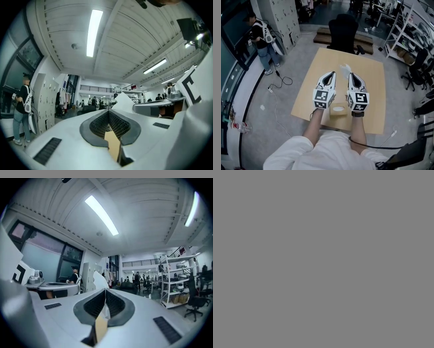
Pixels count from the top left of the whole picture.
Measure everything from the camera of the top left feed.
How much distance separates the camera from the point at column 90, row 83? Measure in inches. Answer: 227 in
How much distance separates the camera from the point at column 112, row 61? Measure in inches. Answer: 75 in
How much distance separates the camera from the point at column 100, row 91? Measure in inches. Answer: 230 in
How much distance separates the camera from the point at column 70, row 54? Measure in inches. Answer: 58 in
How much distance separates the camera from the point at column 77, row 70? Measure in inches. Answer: 93 in
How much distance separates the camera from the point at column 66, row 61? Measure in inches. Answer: 69 in
